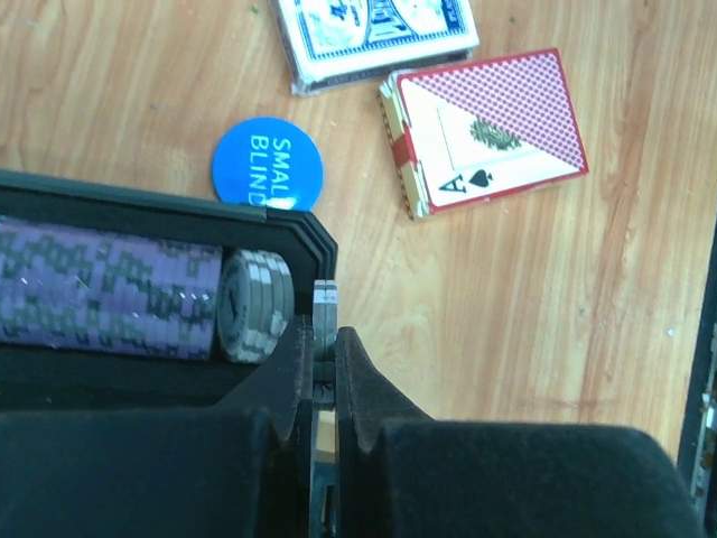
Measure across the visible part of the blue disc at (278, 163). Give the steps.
True span ≈ 4.9 cm
Edges: (213, 156), (323, 168)
Span in the image = √((323 - 213)² + (168 - 156)²) = 111 px
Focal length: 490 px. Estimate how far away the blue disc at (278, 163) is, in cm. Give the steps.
Depth = focal length × true span / span in the image = 490 × 4.9 / 111 = 21.6 cm
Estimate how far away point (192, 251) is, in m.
0.156
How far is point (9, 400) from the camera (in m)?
0.170
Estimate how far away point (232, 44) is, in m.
0.222
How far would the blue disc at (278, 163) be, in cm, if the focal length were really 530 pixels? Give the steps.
Depth = focal length × true span / span in the image = 530 × 4.9 / 111 = 23.4 cm
